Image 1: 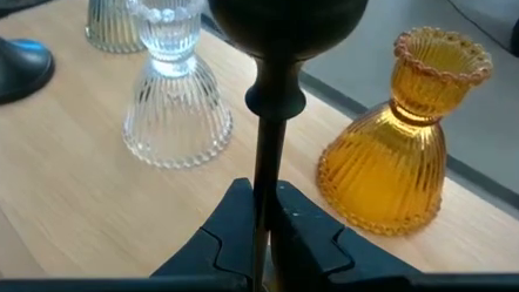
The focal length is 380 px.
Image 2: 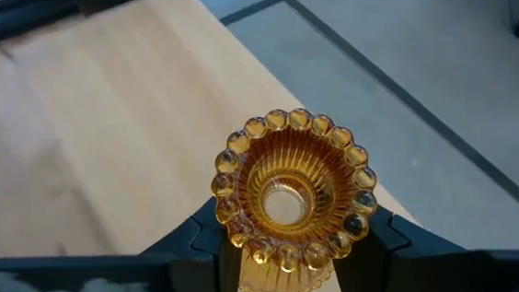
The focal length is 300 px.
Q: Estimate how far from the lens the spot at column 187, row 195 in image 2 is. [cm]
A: 23.4 centimetres
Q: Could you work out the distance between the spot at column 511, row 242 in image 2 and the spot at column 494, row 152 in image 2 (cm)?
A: 44.7 centimetres
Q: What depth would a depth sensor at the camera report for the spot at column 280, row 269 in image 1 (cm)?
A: 8.9 centimetres
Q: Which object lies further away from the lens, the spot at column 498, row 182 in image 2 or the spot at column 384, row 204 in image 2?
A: the spot at column 498, row 182 in image 2
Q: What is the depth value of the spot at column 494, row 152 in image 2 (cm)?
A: 147.2 centimetres
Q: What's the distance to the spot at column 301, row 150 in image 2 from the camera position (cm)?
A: 8.8 centimetres
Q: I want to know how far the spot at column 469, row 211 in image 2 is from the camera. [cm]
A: 131.4 centimetres
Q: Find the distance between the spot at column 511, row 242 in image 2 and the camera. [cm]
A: 126.0 centimetres
